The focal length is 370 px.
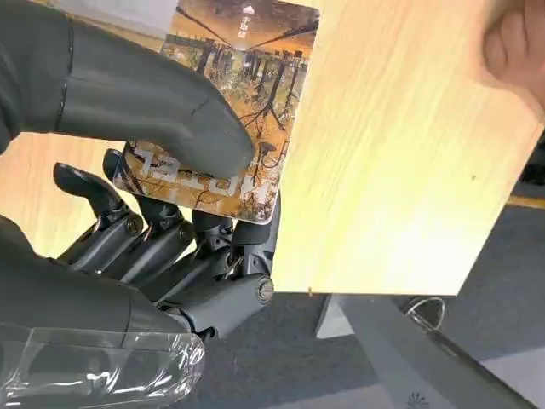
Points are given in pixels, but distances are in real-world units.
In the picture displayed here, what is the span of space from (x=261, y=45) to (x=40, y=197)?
192 millimetres

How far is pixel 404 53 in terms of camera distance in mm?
331

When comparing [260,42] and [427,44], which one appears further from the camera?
[427,44]

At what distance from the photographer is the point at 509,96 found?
0.424 metres

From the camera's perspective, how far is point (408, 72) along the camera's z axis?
34.2cm

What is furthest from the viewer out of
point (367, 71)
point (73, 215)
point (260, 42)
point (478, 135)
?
point (478, 135)

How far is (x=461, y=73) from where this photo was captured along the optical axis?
0.373 m

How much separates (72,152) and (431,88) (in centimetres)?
31.9

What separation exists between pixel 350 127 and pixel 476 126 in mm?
175

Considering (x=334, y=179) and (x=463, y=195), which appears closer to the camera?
(x=334, y=179)

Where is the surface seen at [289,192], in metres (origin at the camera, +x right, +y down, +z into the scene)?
(0.015, -0.011, 0.330)

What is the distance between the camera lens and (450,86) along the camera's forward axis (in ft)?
1.224

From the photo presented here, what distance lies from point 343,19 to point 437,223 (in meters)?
0.275

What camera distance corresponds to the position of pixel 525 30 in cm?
32.3

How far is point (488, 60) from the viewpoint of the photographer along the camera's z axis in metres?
0.361

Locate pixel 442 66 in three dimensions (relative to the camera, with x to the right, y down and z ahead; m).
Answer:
(0.159, -0.130, 0.358)

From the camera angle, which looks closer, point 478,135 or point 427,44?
point 427,44

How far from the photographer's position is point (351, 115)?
12.97 inches

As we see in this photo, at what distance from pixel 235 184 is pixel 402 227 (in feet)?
1.130

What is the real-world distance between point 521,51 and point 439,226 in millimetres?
203

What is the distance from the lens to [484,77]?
0.390m

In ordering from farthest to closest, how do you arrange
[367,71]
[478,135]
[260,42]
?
[478,135]
[367,71]
[260,42]

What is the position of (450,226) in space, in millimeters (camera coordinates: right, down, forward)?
(219, 27, 471)
